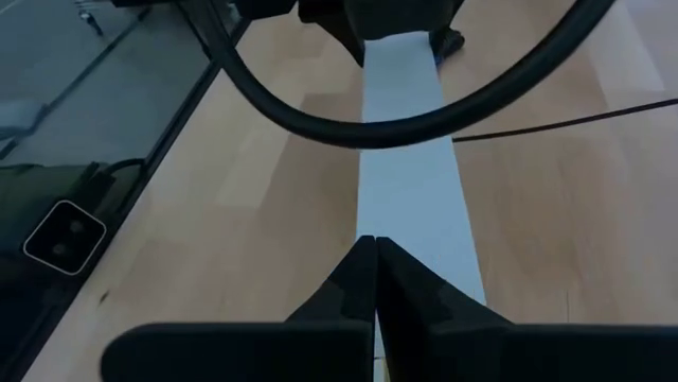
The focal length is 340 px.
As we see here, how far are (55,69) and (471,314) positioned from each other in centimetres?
250.4

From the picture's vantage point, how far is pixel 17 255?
0.216 metres

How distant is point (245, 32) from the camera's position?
44.3cm

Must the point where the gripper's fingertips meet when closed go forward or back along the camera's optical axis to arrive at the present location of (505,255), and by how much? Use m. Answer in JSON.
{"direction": "forward", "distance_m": 0.107}

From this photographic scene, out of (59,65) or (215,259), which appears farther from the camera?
(59,65)

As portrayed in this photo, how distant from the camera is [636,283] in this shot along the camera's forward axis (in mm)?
194

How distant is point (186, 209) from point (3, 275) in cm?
13.4

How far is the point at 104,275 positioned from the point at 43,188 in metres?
0.078

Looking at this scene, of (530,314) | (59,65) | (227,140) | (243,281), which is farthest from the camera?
(59,65)

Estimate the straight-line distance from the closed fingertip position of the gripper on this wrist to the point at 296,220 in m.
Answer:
0.154

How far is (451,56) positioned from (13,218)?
0.380 m

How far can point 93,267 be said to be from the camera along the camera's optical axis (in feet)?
0.854

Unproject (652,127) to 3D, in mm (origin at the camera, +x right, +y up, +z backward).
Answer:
(229, 48, -252)

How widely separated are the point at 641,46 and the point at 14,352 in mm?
547

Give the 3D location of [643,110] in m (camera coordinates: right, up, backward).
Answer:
(0.232, 0.063, -0.263)

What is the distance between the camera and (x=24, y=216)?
0.229 metres

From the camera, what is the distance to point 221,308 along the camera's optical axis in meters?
0.225

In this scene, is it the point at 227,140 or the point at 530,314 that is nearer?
the point at 530,314

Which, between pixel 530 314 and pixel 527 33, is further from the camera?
pixel 527 33

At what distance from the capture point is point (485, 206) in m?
0.239

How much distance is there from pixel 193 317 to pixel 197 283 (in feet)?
0.078

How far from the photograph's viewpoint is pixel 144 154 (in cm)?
33.6

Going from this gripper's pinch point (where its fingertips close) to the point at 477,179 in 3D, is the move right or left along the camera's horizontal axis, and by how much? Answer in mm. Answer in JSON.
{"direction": "right", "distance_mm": 88}

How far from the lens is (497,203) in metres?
0.238

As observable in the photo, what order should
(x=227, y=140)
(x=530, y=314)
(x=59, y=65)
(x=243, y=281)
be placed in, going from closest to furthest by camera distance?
(x=530, y=314) < (x=243, y=281) < (x=227, y=140) < (x=59, y=65)

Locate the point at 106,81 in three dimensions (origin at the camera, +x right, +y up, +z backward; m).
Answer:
(-1.139, 0.538, -1.641)

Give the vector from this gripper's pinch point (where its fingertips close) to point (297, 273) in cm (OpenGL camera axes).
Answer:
(-4.1, -3.5, -12.2)
